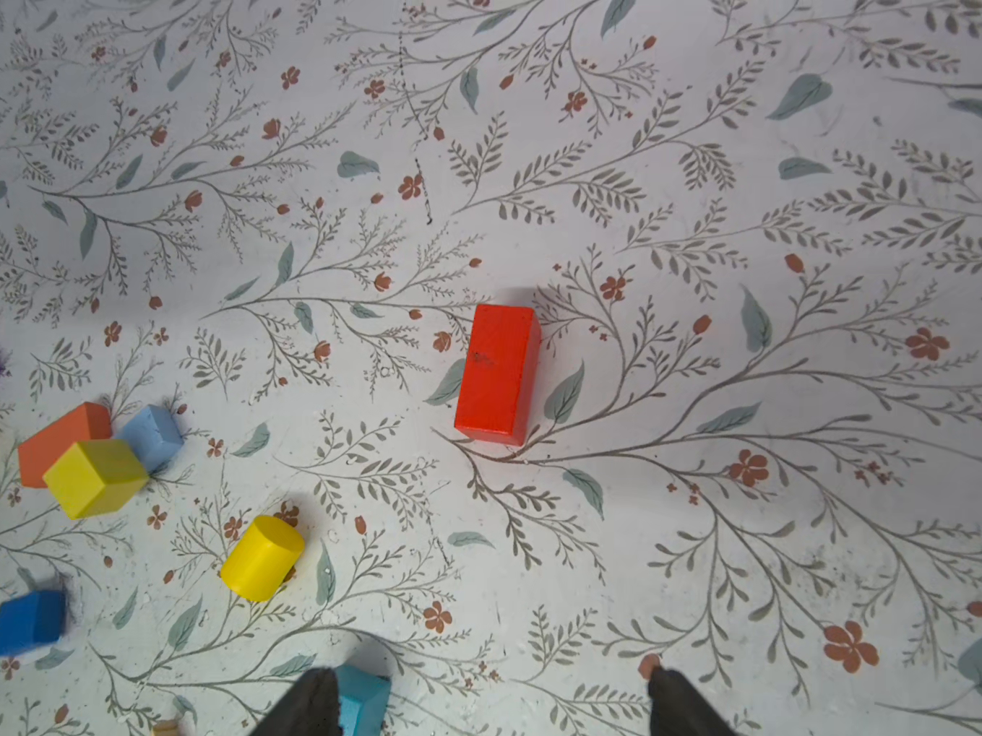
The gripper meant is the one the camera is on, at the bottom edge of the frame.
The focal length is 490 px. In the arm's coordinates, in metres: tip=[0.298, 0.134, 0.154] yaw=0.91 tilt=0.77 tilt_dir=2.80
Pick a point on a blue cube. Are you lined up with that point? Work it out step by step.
Blue cube: at (29, 624)
Going straight down, the gripper lands at: (576, 615)
Offset right in the image ≈ -0.321 m
Offset up in the image ≈ -0.011 m
Image right, in the arm's axes = (cos(yaw), sin(yaw)) = (cos(0.91), sin(0.91)) = (0.614, 0.790)
Image up, in the arm's axes = (-sin(yaw), cos(yaw)) = (-0.790, 0.614)
Move = offset right · image right + offset up · image up = -0.321 · (0.614, 0.790) + (-0.011) · (-0.790, 0.614) = (-0.188, -0.260) m
Target = tip + move = (0.298, 0.134) + (-0.188, -0.260) = (0.110, -0.126) m
Length of the move = √((-0.188)² + (-0.260)²) = 0.321 m
Lined up (within 0.02 m)? 0.321 ≥ 0.02, so no
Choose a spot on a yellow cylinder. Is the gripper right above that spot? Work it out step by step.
Yellow cylinder: at (264, 555)
Going straight down, the gripper lands at: (576, 615)
Offset right in the image ≈ -0.151 m
Offset up in the image ≈ 0.025 m
Image right, in the arm's axes = (cos(yaw), sin(yaw)) = (cos(0.91), sin(0.91)) = (0.614, 0.790)
Image up, in the arm's axes = (-sin(yaw), cos(yaw)) = (-0.790, 0.614)
Move = offset right · image right + offset up · image up = -0.151 · (0.614, 0.790) + 0.025 · (-0.790, 0.614) = (-0.112, -0.104) m
Target = tip + move = (0.298, 0.134) + (-0.112, -0.104) = (0.186, 0.030) m
Length of the move = √((-0.112)² + (-0.104)²) = 0.153 m
Lined up (within 0.02 m)? 0.153 ≥ 0.02, so no
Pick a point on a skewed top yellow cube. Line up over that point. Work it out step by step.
Skewed top yellow cube: at (96, 477)
Going straight down, the gripper lands at: (576, 615)
Offset right in the image ≈ -0.251 m
Offset up in the image ≈ 0.065 m
Image right, in the arm's axes = (cos(yaw), sin(yaw)) = (cos(0.91), sin(0.91)) = (0.614, 0.790)
Image up, in the arm's axes = (-sin(yaw), cos(yaw)) = (-0.790, 0.614)
Move = offset right · image right + offset up · image up = -0.251 · (0.614, 0.790) + 0.065 · (-0.790, 0.614) = (-0.205, -0.158) m
Target = tip + move = (0.298, 0.134) + (-0.205, -0.158) = (0.093, -0.024) m
Length of the move = √((-0.205)² + (-0.158)²) = 0.259 m
Already lined up (within 0.02 m)? 0.259 ≥ 0.02, so no
